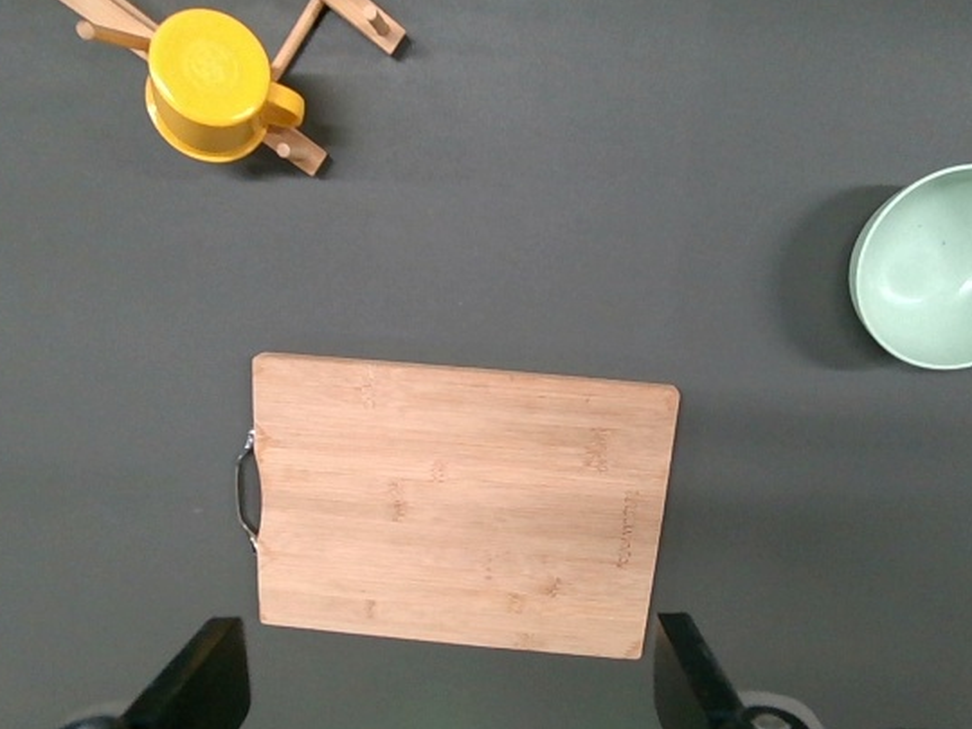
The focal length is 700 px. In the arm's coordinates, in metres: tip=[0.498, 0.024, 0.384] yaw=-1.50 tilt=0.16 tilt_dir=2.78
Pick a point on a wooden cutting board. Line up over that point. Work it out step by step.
Wooden cutting board: pixel (449, 504)
Going straight down, the gripper lands at: (516, 361)
Gap right in the picture ~ -0.054 m
Gap up in the picture ~ -0.115 m
Picture right, in the arm's axes = (cos(yaw), sin(yaw)) = (cos(-1.50), sin(-1.50)) = (0.071, -0.997)
Picture up, in the arm's axes = (-sin(yaw), cos(yaw)) = (0.997, 0.071)
Move = gap right * picture right + gap up * picture up = -0.054 * (0.071, -0.997) + (-0.115) * (0.997, 0.071) = (-0.118, 0.046) m
Target = tip + move = (0.498, 0.024) + (-0.118, 0.046) = (0.380, 0.070) m
Length of the move = sqrt((-0.118)**2 + 0.046**2) = 0.127 m
Lined up before moving (within 0.02 m)? 0.127 >= 0.02, so no
